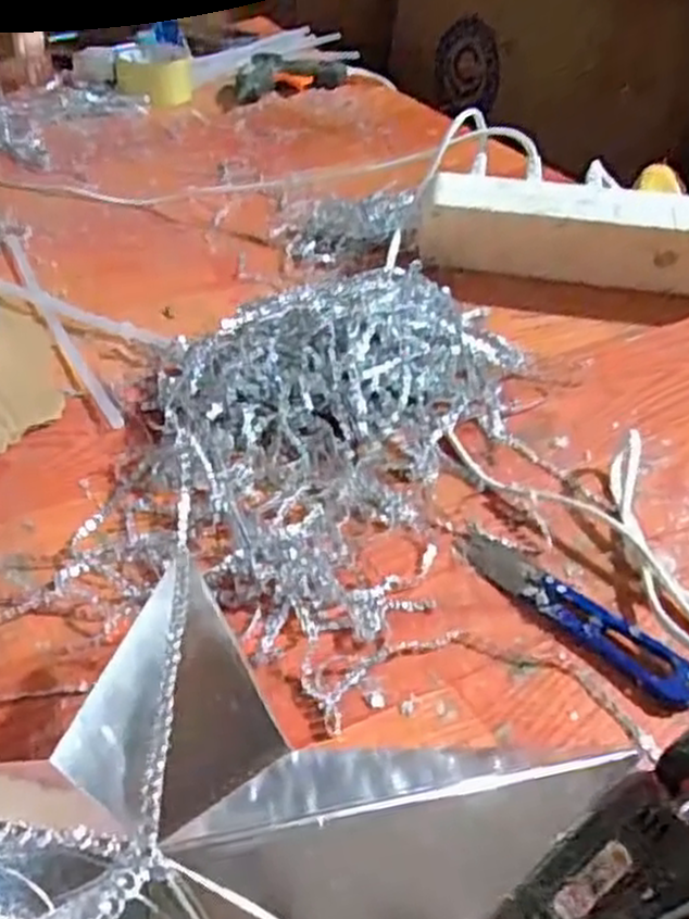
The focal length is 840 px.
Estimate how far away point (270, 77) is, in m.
0.954
